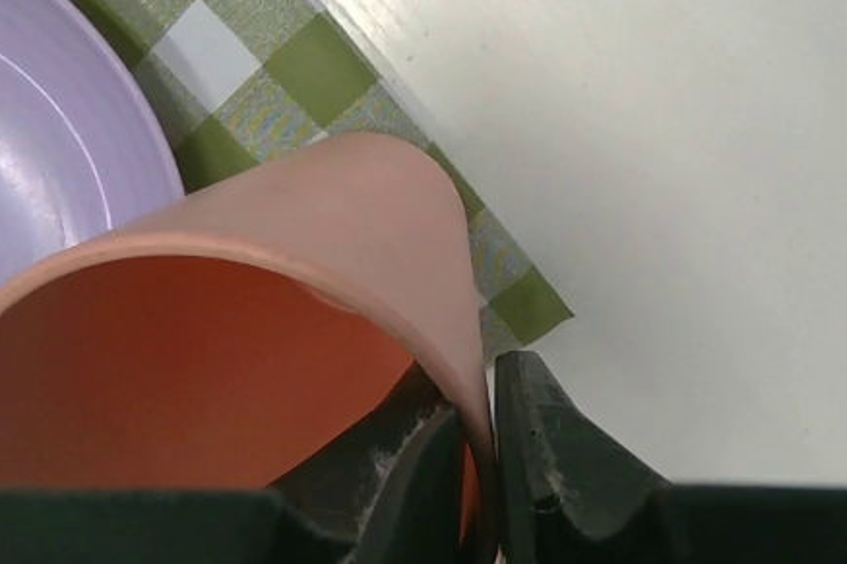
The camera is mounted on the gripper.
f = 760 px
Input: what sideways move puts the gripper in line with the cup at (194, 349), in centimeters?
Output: left: 6.8 cm
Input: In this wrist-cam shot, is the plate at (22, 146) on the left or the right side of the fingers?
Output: left
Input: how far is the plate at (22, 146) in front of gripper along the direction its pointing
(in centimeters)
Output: 9.0 cm
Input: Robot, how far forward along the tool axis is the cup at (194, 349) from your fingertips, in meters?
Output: 0.018 m
